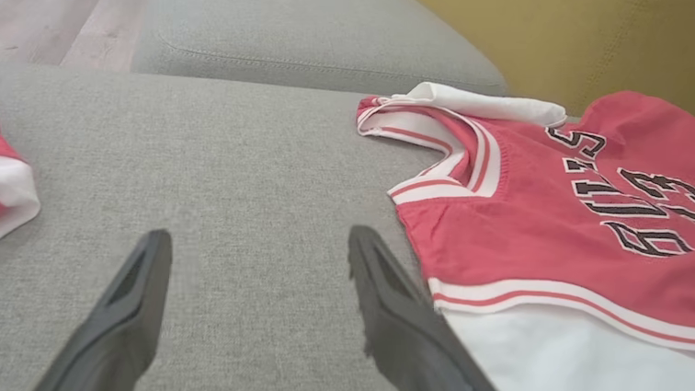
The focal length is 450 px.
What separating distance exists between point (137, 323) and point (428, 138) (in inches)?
11.84

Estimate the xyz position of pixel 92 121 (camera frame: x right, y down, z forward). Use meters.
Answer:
(-0.174, -0.052, 0.284)

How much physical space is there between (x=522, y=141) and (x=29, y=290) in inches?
12.53

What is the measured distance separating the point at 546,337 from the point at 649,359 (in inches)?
2.05

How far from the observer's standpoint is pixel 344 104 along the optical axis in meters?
0.41

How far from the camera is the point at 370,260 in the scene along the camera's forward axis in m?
0.10

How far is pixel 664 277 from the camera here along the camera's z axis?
27.4 centimetres

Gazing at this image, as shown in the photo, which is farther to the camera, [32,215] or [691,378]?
[691,378]

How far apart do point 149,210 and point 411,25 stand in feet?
2.06

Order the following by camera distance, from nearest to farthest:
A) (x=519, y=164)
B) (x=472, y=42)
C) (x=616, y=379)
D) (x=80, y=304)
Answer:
(x=80, y=304), (x=616, y=379), (x=519, y=164), (x=472, y=42)

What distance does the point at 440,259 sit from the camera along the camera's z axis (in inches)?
9.57

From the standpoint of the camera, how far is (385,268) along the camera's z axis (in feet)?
0.31

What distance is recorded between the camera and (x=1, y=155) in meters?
0.20

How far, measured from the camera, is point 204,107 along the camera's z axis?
1.123 ft

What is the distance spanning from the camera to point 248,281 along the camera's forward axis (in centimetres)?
20.9

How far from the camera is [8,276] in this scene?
17.4 centimetres

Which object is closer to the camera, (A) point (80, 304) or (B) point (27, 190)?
(A) point (80, 304)

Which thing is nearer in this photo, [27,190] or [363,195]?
[27,190]

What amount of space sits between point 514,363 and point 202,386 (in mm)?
138

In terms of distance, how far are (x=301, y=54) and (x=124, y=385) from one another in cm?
56.9

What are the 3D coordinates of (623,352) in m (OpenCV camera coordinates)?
(0.129, 0.075, 0.236)

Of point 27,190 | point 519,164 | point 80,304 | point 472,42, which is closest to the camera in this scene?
point 80,304

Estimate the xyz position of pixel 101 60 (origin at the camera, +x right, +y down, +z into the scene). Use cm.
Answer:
(-68.9, -38.7, 117.1)
